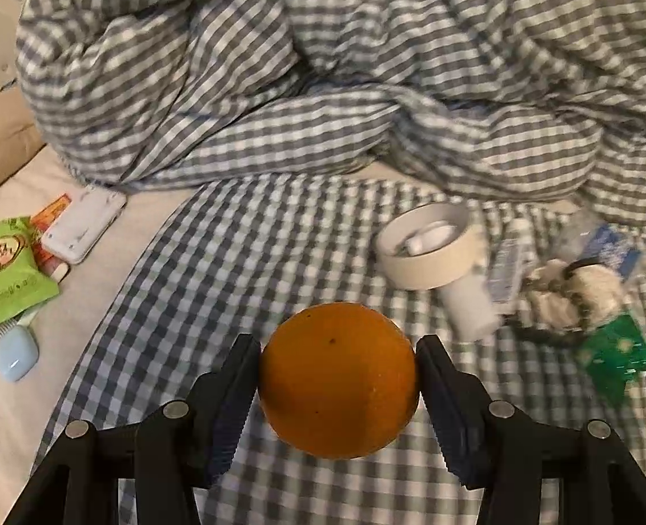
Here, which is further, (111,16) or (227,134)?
(227,134)

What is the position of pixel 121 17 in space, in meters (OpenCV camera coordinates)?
(-0.180, -0.211, 0.216)

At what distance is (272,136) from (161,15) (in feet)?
0.56

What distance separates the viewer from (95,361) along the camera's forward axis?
216 millimetres

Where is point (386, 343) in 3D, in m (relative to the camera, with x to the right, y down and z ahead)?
(0.019, 0.025, 0.103)

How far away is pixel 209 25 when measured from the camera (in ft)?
0.89

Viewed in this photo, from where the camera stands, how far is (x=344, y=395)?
0.09m

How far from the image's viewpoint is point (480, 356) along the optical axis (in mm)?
236

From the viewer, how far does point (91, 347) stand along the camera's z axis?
22.2 cm

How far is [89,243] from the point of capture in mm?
311

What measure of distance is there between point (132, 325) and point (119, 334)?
1.3 cm

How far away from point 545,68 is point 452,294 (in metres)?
0.24

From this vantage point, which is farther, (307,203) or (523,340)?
(307,203)

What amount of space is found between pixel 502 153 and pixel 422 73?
0.12 m

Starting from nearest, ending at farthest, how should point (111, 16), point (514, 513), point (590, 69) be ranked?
1. point (514, 513)
2. point (111, 16)
3. point (590, 69)

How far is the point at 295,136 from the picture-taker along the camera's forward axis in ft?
1.09

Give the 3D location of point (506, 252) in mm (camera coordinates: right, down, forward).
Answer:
(165, -8, 287)

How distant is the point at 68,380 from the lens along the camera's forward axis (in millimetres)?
204

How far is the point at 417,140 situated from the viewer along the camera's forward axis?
0.34 meters

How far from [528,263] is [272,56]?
0.32m

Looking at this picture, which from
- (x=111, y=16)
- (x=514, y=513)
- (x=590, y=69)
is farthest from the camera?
(x=590, y=69)

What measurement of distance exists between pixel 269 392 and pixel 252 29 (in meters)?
0.33

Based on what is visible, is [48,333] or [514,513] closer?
[514,513]
